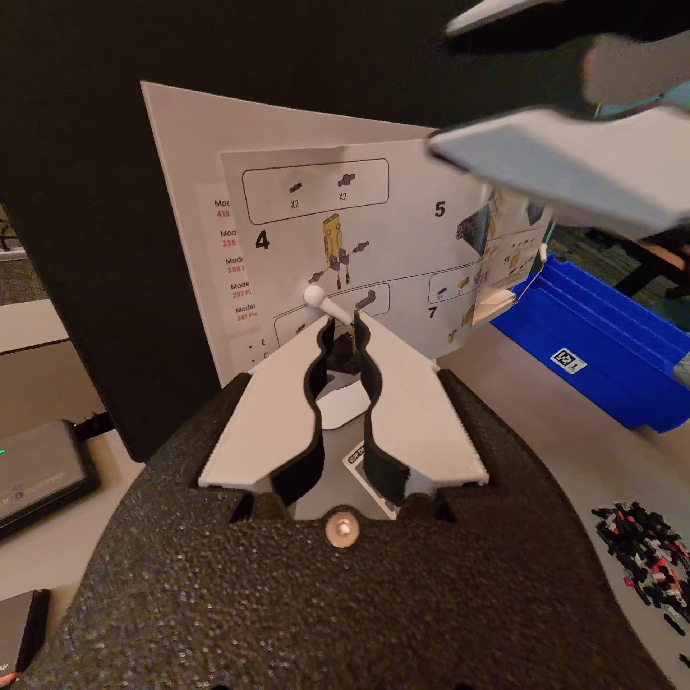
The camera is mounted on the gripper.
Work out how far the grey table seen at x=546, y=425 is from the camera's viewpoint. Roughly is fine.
16 inches

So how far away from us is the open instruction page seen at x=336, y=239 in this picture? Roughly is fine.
5 inches

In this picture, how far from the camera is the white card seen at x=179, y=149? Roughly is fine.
4 inches

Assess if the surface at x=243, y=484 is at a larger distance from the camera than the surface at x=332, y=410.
nope

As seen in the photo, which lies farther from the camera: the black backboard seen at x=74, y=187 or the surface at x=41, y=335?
the surface at x=41, y=335

